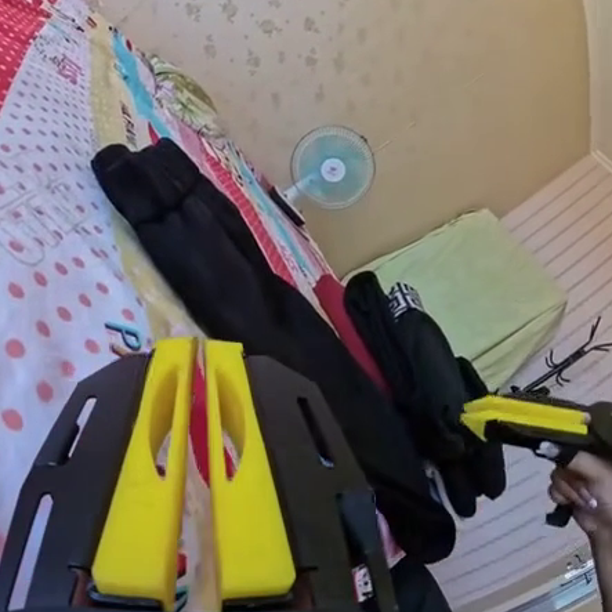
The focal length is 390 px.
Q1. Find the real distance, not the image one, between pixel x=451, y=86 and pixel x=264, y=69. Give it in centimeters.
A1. 103.4 cm.

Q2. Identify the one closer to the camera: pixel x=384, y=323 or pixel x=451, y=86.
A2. Pixel x=384, y=323.

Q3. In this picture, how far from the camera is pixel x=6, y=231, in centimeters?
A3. 16.9 cm.

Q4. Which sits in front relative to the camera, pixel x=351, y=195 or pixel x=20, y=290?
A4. Pixel x=20, y=290.

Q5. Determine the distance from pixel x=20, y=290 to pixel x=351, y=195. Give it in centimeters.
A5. 168.7 cm.

